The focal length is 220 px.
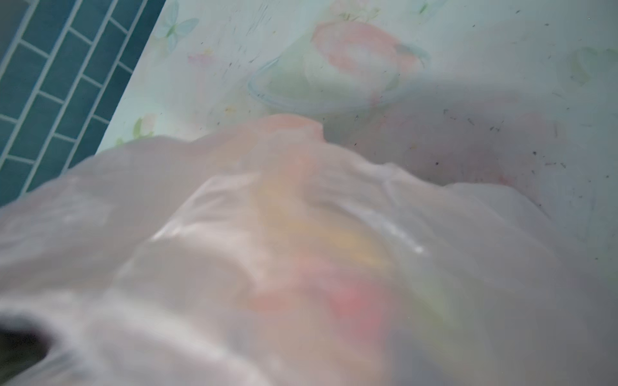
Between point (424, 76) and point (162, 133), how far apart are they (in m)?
0.451

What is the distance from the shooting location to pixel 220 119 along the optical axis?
0.375m

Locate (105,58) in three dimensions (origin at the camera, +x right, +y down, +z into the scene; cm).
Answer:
(-43.6, -27.8, 46.1)

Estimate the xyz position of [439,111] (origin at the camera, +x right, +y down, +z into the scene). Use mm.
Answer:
(163, -101, 272)

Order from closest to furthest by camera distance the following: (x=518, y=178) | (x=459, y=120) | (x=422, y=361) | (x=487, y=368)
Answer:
(x=422, y=361) < (x=487, y=368) < (x=518, y=178) < (x=459, y=120)

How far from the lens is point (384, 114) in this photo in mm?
292

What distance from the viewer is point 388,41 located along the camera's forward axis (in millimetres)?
307

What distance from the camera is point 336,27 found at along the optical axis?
337mm

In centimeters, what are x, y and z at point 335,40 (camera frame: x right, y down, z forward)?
(4.0, -22.7, 33.4)

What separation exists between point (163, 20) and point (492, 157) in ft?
2.140

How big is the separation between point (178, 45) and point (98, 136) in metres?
0.274

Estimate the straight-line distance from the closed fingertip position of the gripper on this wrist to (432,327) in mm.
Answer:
99

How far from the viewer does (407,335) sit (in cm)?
14.4

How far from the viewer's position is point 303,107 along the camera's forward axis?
0.330 m

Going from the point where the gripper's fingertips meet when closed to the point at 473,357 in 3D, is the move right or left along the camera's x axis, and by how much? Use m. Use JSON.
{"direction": "right", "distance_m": 0.105}

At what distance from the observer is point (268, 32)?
0.376 m

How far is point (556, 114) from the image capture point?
0.776 feet

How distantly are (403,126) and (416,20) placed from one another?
0.147 meters

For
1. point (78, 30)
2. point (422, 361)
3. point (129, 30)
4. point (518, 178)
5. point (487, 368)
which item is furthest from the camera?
point (129, 30)

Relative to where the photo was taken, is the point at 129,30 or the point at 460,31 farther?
the point at 129,30

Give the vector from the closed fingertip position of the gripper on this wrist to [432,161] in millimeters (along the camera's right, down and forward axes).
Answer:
(149, -92, 170)

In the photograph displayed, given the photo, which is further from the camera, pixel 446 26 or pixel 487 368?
pixel 446 26

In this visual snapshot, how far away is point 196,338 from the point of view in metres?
0.136

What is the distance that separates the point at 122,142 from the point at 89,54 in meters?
0.177

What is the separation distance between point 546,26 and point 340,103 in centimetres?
24.8

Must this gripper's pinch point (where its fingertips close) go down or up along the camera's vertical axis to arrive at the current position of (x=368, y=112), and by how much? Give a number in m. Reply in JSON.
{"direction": "up", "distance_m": 0.161}

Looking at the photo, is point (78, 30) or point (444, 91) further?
point (78, 30)
